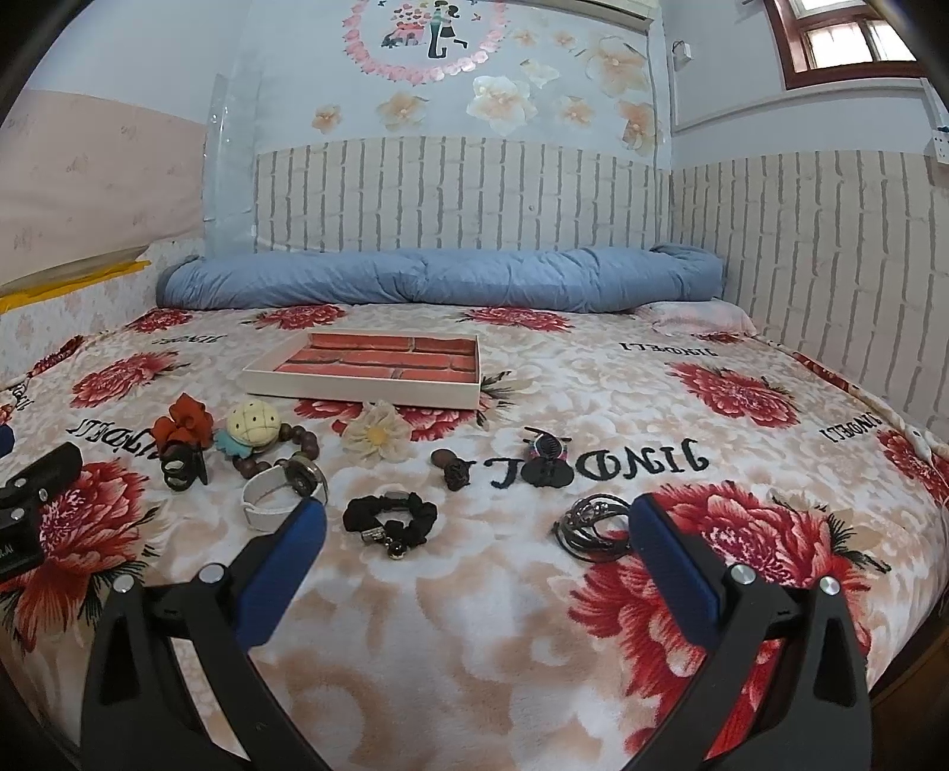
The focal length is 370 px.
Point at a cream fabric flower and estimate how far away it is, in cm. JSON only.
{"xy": [380, 435], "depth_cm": 34.8}
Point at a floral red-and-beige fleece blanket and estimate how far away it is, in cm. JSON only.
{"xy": [492, 649], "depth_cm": 16.0}
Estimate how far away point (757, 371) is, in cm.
67.1
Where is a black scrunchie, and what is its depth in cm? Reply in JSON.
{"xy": [360, 518], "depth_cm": 24.6}
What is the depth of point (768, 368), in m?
0.694
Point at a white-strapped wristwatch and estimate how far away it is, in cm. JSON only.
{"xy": [298, 472], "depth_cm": 27.4}
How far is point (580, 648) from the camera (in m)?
0.160
